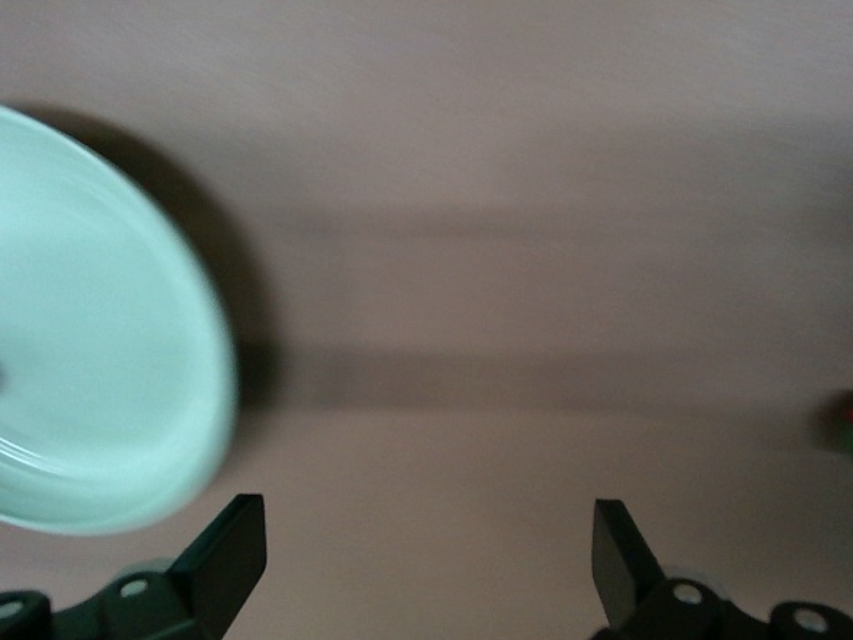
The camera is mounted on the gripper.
The left-right offset of the mint-green plate at <120, 386> with respect to the end effector is 15.4 centimetres to the left.
Along the gripper's pointing direction, the mint-green plate at <120, 386> lies ahead of the fingertips by 10.1 centimetres.
